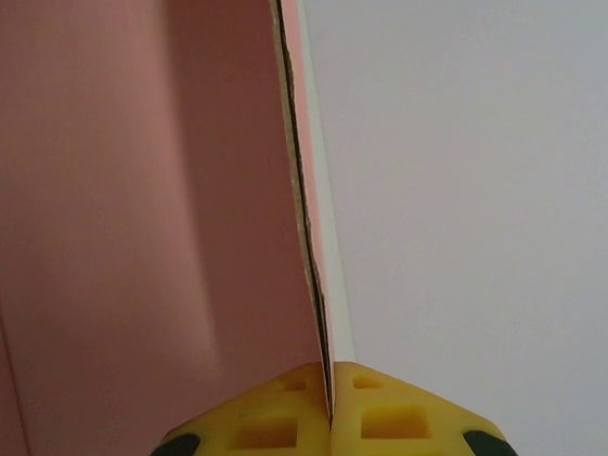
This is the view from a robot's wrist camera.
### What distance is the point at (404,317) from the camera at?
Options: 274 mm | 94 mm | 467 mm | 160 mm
467 mm

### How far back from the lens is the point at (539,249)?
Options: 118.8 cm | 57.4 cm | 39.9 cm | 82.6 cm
39.9 cm

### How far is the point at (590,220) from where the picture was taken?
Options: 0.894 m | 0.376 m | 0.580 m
0.376 m

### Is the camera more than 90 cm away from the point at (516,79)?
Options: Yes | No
No

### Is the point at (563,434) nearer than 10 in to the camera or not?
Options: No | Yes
No

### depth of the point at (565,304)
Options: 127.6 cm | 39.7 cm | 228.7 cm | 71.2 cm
39.7 cm

